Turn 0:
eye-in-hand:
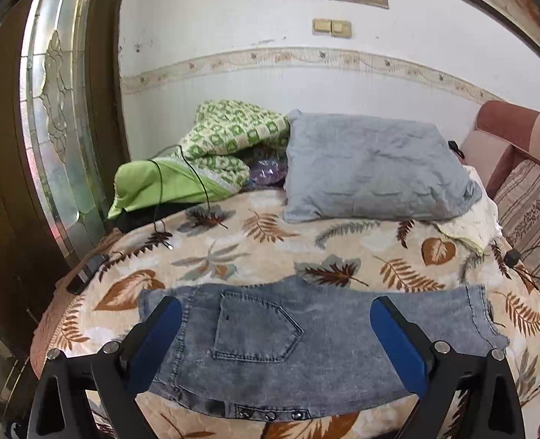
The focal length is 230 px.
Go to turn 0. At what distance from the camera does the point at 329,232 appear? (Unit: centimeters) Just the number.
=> 60.8
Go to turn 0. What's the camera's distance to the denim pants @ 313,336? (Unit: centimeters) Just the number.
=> 31.7
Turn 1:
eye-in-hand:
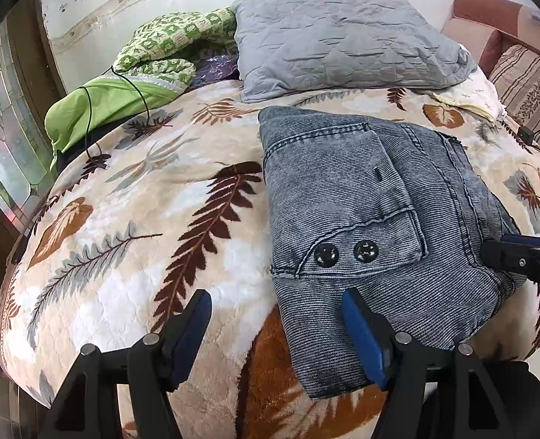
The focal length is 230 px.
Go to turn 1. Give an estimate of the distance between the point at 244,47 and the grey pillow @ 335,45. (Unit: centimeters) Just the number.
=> 21.9
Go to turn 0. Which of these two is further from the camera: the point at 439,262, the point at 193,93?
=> point at 193,93
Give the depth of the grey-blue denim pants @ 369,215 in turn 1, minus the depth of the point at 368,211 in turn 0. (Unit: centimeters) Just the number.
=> -49.6
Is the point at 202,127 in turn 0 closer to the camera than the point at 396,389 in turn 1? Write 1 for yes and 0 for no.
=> 0
